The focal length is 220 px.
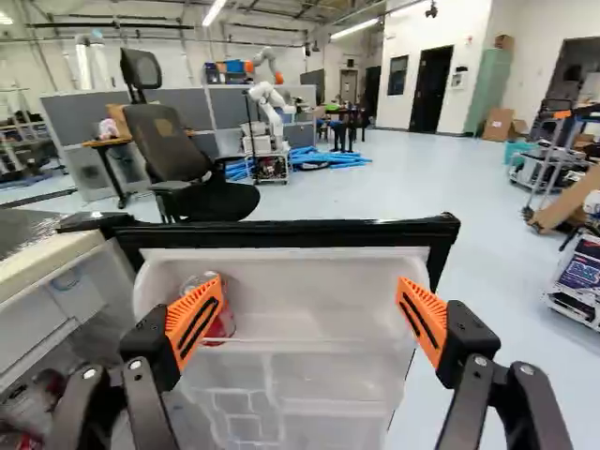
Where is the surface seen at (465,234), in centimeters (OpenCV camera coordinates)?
(125.5, 0.6, 178.4)

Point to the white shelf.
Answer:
[315,281]

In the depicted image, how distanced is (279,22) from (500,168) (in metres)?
7.178

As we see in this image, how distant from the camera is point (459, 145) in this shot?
4854 mm

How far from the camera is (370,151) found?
4634 millimetres

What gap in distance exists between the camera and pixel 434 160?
382.4cm

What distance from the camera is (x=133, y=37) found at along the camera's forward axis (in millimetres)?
5160

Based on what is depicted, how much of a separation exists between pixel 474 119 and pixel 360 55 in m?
4.246

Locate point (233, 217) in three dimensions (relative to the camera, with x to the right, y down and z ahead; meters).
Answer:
(-0.425, -0.097, 1.274)

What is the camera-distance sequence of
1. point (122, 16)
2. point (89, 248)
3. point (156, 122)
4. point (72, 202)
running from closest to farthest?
point (89, 248), point (156, 122), point (72, 202), point (122, 16)

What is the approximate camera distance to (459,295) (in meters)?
1.234

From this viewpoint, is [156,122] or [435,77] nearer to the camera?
[156,122]

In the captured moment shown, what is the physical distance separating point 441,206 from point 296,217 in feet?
4.762

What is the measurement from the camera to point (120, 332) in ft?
1.479

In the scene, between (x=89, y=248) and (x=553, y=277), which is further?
(x=553, y=277)

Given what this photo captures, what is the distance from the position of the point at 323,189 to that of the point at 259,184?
3.029 ft

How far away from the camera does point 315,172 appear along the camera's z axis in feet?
11.538

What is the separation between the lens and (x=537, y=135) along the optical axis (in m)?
3.283
